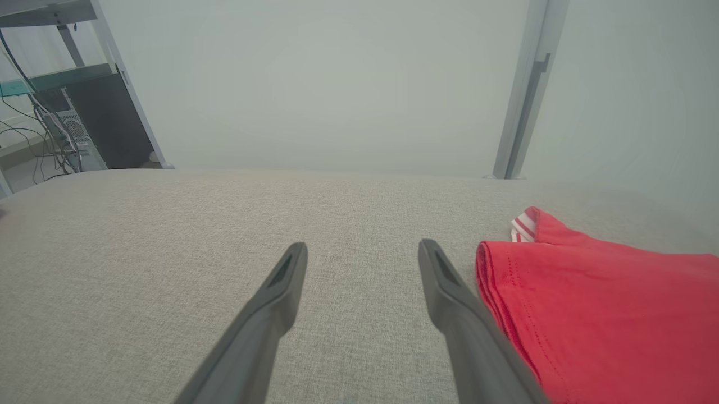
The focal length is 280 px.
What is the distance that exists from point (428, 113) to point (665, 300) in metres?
0.559

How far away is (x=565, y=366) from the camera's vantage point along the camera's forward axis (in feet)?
0.466

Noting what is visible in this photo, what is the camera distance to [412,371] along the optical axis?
0.553ft

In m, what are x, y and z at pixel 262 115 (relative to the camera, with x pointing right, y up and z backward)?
(-0.247, 0.286, -0.715)

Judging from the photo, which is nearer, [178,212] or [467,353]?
[467,353]

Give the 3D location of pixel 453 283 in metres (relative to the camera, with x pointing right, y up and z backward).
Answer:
(0.028, -0.017, -0.083)

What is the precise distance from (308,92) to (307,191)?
40.2cm

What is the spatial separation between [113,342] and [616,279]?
0.350 m

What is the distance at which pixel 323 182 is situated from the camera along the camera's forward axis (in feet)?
1.310

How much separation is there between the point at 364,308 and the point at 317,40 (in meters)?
0.613

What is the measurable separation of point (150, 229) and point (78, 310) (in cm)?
10.8

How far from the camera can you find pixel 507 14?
50.5 centimetres

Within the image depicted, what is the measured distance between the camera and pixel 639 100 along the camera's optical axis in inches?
21.00

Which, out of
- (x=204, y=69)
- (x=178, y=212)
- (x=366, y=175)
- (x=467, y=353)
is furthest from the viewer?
(x=204, y=69)

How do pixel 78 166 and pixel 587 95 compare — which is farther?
pixel 78 166

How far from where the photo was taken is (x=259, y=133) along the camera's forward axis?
2.444 ft

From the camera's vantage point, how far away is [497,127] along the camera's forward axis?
0.623m

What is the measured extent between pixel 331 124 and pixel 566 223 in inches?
21.85

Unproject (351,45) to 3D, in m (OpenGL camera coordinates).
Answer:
(-0.014, 0.387, -0.586)

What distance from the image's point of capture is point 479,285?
208mm

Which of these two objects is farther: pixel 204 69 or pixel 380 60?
pixel 204 69

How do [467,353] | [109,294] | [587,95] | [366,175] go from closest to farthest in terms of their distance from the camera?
1. [467,353]
2. [109,294]
3. [366,175]
4. [587,95]

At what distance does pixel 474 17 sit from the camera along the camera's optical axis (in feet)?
1.698
